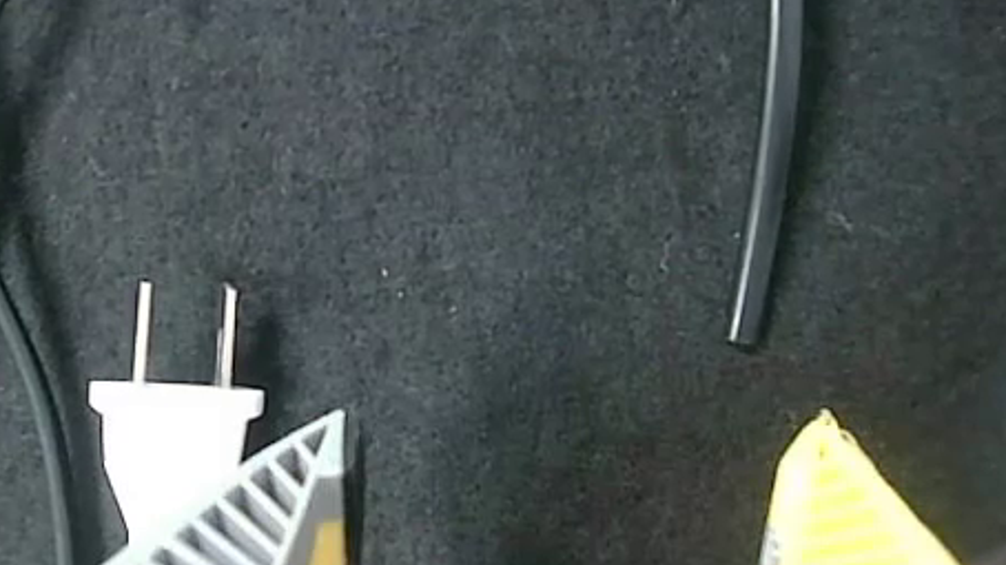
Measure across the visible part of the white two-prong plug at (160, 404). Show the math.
Actual span ≈ 1.9 cm
Edge pixels: (104, 420), (234, 385)
Apparent span = √((234 − 104)² + (420 − 385)²) = 135 px
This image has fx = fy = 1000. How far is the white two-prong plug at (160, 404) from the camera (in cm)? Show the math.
Depth = focal length × actual span / apparent span = 1000 × 1.9 / 135 = 14.1 cm
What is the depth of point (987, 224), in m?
0.14
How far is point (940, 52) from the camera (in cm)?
14.2
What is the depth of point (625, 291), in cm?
14.5
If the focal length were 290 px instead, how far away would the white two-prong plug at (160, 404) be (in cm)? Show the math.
Depth = focal length × actual span / apparent span = 290 × 1.9 / 135 = 4.1 cm
